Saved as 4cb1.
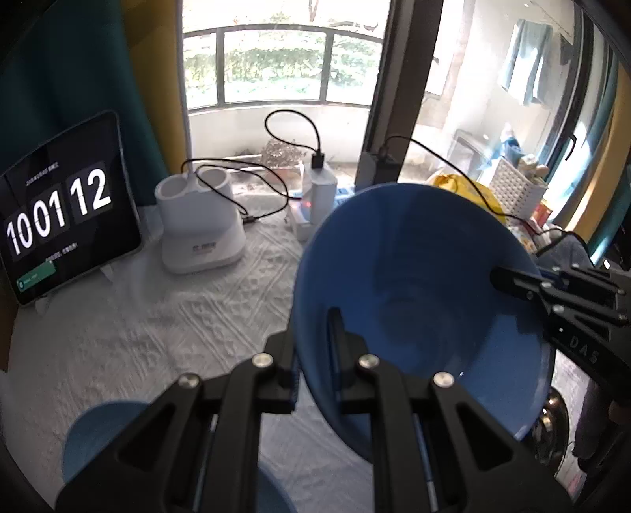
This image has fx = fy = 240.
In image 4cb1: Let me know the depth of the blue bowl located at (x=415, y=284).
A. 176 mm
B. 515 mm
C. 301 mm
A.
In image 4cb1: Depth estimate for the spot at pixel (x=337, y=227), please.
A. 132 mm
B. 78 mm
A.
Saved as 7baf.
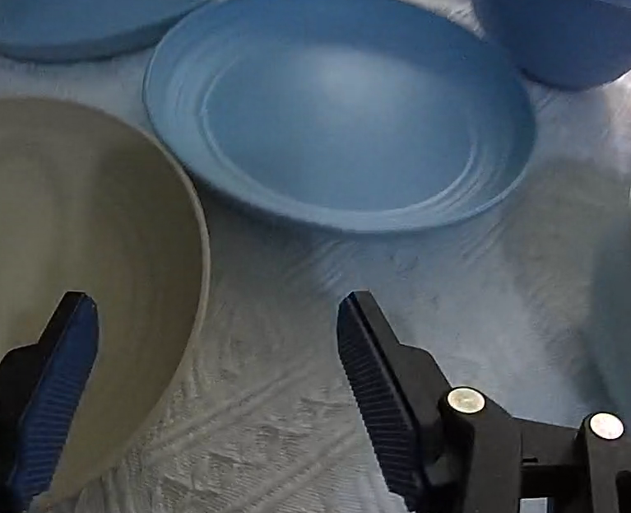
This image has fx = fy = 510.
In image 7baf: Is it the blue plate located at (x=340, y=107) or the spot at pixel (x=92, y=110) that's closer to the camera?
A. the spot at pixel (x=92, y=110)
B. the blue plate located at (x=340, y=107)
A.
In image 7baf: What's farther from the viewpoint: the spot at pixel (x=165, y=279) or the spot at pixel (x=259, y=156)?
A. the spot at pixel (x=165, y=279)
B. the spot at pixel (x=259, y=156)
B.
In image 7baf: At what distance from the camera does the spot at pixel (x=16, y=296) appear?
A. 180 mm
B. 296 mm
A.
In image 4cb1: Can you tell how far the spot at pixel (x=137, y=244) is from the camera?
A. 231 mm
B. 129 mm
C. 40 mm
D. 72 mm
A.
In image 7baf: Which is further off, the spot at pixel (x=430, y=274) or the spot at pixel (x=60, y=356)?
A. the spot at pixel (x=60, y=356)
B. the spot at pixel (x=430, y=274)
B.
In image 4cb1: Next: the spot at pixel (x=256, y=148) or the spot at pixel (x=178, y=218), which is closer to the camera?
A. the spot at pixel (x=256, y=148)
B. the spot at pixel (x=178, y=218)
B.
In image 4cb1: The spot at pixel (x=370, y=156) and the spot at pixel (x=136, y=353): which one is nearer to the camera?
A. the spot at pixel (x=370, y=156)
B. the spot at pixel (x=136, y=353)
B.
